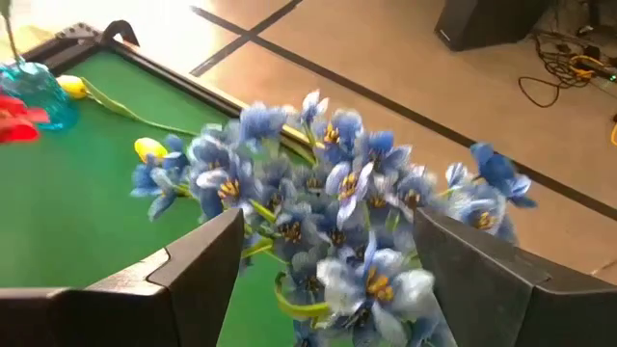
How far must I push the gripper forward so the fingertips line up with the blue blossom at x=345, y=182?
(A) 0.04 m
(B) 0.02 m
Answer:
(A)
